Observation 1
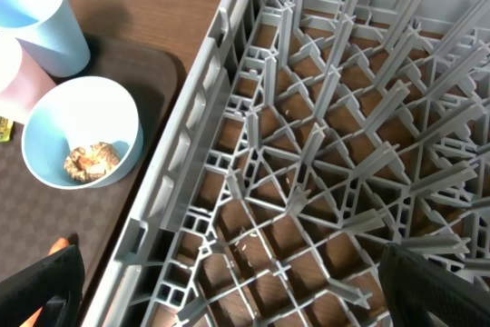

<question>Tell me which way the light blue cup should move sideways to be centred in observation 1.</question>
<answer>right</answer>
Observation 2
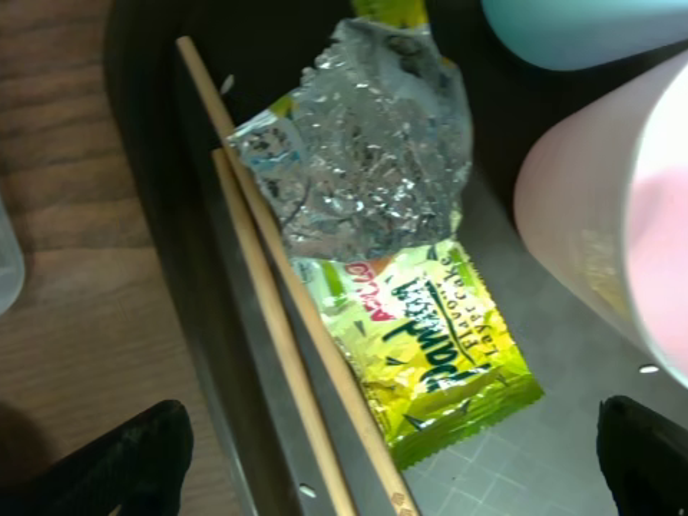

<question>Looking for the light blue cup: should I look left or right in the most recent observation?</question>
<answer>right</answer>
